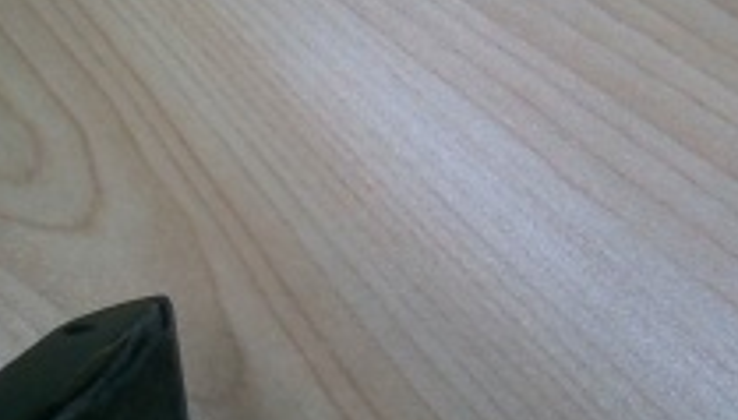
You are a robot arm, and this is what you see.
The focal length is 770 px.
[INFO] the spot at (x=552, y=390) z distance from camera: 9.6 cm
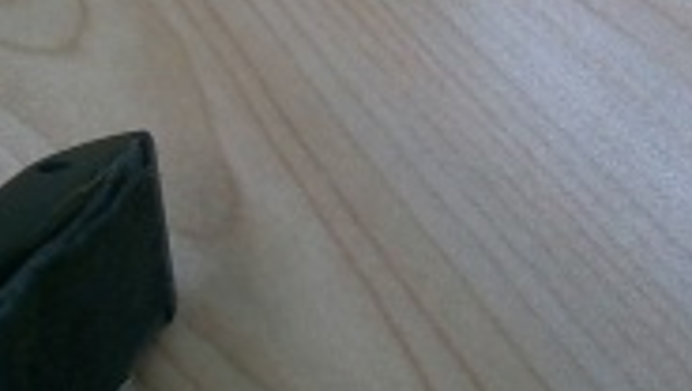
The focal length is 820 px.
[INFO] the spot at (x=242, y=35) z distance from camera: 11.4 cm
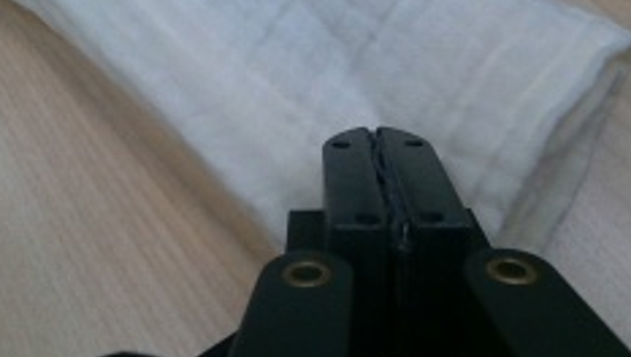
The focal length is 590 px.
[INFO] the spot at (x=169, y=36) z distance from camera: 11.3 cm
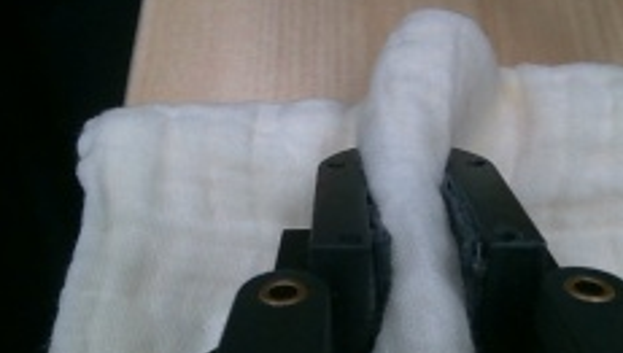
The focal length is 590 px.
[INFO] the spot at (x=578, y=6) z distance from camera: 13.0 cm
